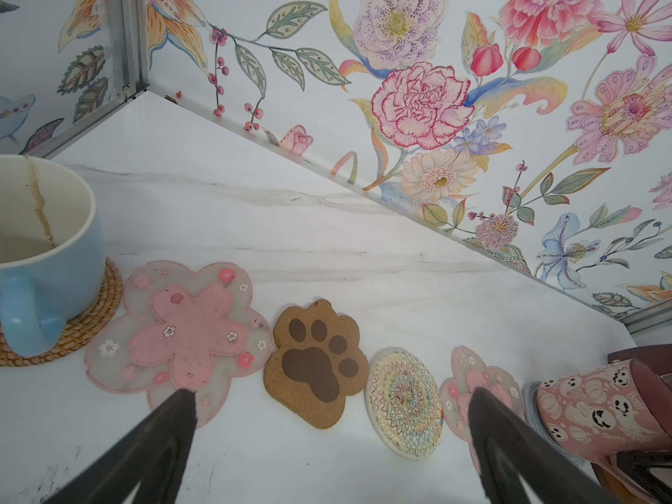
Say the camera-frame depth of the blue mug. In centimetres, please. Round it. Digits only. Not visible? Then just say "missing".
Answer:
22
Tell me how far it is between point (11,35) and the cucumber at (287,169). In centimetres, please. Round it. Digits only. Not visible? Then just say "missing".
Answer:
missing
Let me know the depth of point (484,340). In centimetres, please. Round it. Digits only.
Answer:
45
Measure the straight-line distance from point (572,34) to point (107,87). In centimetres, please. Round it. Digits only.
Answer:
68
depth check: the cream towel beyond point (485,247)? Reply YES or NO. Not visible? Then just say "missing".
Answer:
missing
